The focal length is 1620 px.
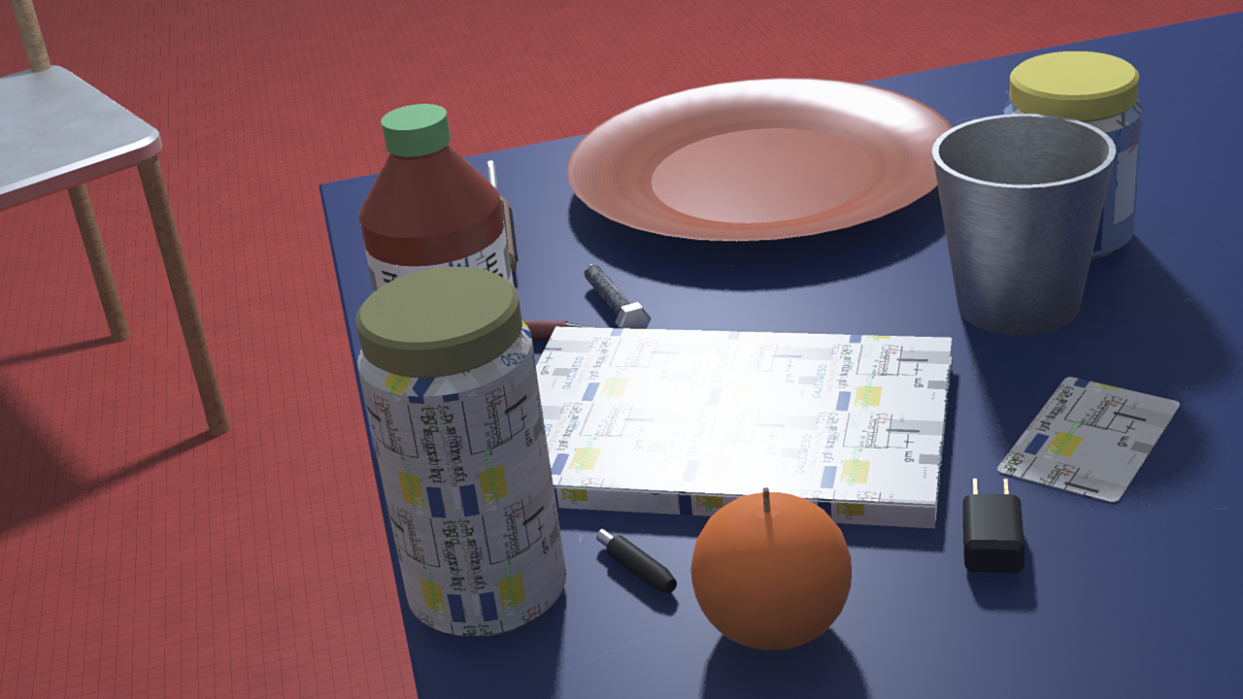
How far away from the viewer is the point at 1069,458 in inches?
28.08

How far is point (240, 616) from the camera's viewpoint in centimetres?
197.3

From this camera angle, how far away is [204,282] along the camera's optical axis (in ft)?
9.061

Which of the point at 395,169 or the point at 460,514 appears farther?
the point at 395,169

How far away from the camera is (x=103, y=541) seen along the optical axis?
213.8cm

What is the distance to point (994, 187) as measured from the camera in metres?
0.757

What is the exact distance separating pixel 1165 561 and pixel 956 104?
1.574 feet

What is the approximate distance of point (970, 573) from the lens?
655 millimetres

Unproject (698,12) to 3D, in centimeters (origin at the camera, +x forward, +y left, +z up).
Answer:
(368.8, -17.5, 76.6)

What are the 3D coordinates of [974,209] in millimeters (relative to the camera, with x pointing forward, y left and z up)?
(773, -168, 67)

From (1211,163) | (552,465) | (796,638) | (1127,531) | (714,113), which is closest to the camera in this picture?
(796,638)

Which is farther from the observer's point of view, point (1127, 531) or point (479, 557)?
point (1127, 531)

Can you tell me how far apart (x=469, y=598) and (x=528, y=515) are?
41 millimetres

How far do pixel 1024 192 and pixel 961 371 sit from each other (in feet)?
0.300

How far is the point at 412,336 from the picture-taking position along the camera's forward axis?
58.3 centimetres

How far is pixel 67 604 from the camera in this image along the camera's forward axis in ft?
6.655

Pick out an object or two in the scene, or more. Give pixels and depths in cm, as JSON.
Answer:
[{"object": "plug", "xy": [637, 562], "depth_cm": 66.7}, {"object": "bolt", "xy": [617, 300], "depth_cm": 85.5}]

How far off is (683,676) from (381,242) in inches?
9.93
